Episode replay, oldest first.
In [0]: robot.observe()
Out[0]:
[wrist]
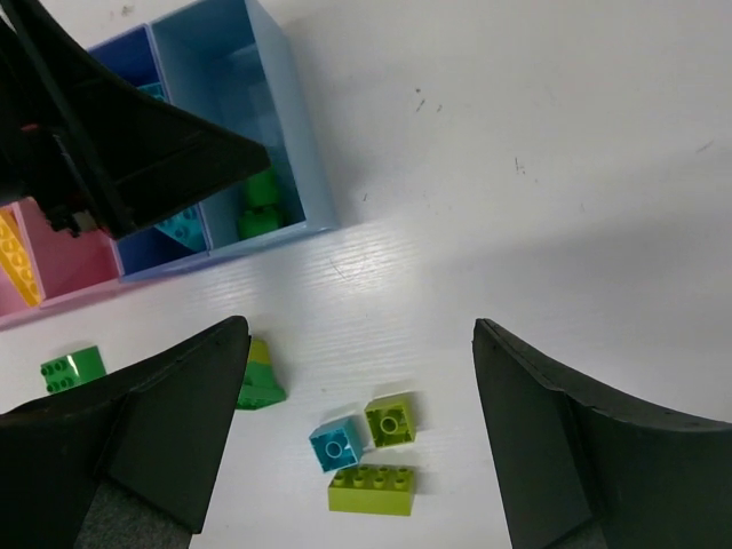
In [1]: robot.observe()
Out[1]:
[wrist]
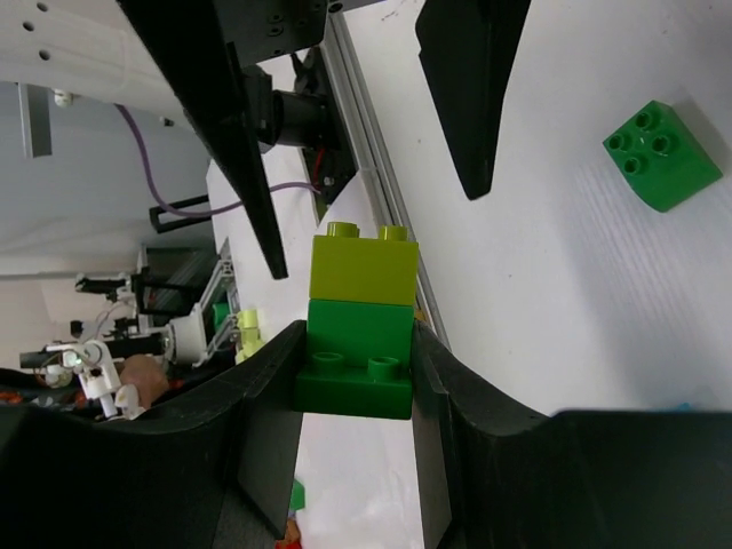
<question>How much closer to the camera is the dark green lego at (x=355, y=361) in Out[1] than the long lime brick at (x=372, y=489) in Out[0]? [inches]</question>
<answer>8.1 inches.</answer>
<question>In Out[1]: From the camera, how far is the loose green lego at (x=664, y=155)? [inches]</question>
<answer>8.7 inches.</answer>
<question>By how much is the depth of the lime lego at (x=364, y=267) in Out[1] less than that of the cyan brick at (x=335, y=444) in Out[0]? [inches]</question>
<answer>8.6 inches.</answer>
